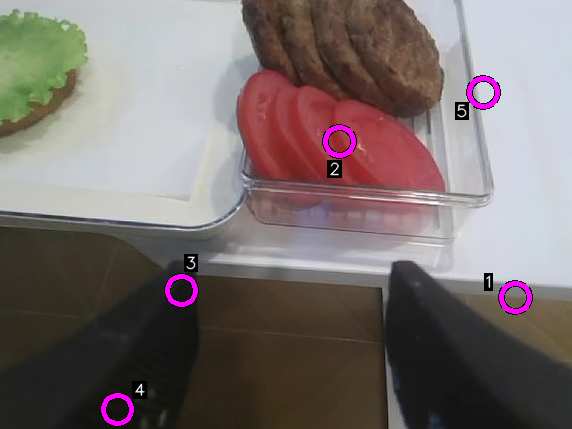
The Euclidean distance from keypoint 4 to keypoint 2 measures 22.1 centimeters.
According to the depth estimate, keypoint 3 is 10.6 centimeters from the camera.
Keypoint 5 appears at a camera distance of 37.0 centimeters.
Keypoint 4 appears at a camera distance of 7.3 centimeters.
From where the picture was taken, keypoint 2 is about 27.7 centimeters away.
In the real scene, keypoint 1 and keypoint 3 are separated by 25.1 centimeters, point to point.
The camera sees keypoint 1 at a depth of 30.0 centimeters.
